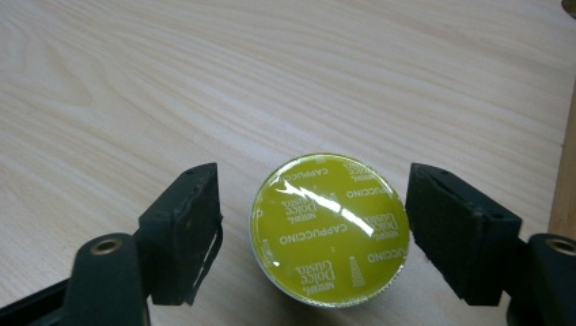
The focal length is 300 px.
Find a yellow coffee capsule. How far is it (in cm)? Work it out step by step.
Location: (330, 228)
Edge pixels: (330, 154), (330, 306)
Size in pixels = 306 - 154 = 152 px
True size: about 5.0 cm
Depth = focal length * true size / size in pixels = 300 * 5.0 / 152 = 9.9 cm
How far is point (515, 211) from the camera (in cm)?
14.2
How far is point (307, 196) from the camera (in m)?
0.10
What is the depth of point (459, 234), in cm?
7.1
